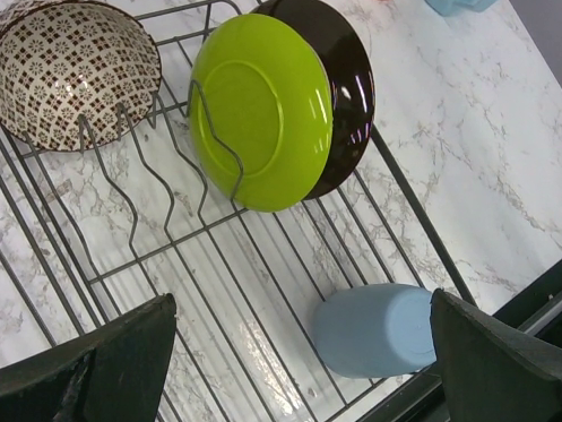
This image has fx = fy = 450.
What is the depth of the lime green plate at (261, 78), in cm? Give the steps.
Real size ≈ 14.3 cm
Edge pixels: (261, 15), (261, 209)
Apparent size = 209 - 15 = 194 px
Distance from the camera = focal length * real size / apparent size = 450 * 14.3 / 194 = 33.2 cm
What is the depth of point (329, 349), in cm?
36.0
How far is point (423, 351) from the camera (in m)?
0.292
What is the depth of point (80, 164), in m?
0.367
